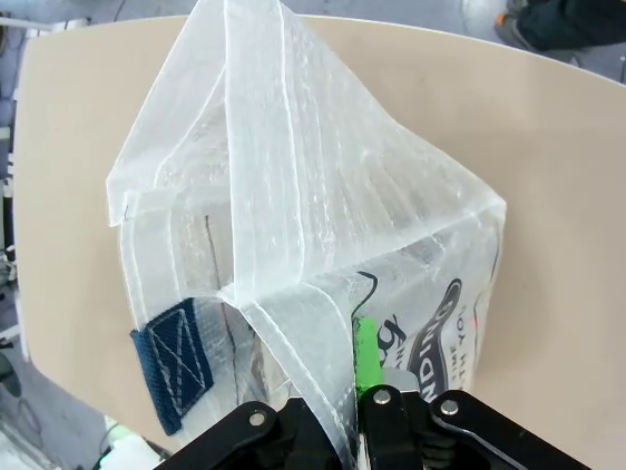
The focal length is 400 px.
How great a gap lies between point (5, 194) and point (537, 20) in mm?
2384

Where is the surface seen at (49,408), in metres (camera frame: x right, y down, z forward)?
(-1.582, 1.013, 1.888)

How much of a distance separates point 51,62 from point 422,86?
50.1 centimetres

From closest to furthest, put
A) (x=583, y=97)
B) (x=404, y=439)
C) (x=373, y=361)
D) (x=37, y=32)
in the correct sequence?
(x=404, y=439)
(x=373, y=361)
(x=583, y=97)
(x=37, y=32)

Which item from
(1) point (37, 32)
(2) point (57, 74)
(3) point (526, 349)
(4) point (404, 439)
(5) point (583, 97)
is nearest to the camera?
(4) point (404, 439)

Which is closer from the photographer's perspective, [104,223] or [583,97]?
[583,97]

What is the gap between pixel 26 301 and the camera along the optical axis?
1.878ft

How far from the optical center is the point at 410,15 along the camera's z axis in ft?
3.383

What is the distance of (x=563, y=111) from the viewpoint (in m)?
0.305

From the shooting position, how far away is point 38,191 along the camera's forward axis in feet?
1.668

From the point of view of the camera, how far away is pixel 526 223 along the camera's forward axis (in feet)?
1.101

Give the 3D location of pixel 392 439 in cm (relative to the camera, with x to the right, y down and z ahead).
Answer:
(1.9, 4.8, 8.5)

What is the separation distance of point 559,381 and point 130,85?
585 millimetres

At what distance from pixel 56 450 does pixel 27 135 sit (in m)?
2.515

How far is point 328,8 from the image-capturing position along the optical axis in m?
1.094

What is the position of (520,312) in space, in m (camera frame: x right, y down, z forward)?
(0.202, 0.073, 0.352)

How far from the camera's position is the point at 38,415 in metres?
1.973

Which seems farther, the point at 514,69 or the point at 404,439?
the point at 514,69

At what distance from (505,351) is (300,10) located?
3.729ft

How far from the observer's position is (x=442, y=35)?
0.324 meters

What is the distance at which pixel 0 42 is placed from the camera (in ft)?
5.180

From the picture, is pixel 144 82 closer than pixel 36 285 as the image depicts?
Yes

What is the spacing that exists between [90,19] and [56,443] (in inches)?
96.62
